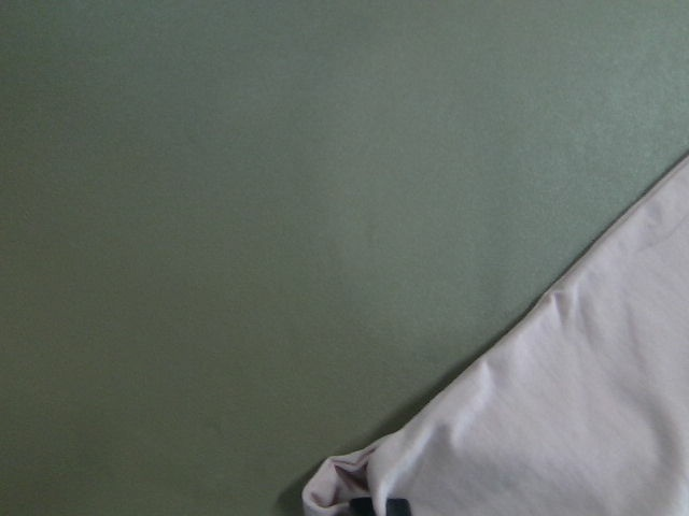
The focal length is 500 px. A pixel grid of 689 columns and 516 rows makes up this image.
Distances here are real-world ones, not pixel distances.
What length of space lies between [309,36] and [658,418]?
0.172 meters

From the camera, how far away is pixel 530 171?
17.2 cm

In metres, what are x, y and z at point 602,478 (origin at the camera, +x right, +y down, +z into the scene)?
(0.079, 0.067, 0.154)

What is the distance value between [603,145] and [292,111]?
0.356ft

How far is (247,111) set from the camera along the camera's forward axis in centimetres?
17.2

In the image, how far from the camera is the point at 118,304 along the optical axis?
16.3 cm

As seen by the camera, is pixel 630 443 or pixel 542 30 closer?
pixel 630 443

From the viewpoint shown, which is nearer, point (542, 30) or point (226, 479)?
point (226, 479)

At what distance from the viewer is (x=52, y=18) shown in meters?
0.173

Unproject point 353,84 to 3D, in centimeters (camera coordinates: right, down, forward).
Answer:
(0.3, -6.2, 17.4)

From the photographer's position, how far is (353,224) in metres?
0.168

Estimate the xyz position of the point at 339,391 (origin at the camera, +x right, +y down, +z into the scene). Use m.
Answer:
(-0.002, 0.042, 0.162)

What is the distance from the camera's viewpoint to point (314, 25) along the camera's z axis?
6.94 inches

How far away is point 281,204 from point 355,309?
43mm

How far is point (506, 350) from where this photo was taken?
15.9cm

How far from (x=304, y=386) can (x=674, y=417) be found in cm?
11.9

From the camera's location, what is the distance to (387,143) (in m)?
0.172

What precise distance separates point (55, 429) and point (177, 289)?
0.188 ft

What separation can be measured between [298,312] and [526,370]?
7.5 cm

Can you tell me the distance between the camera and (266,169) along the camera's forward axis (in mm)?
170
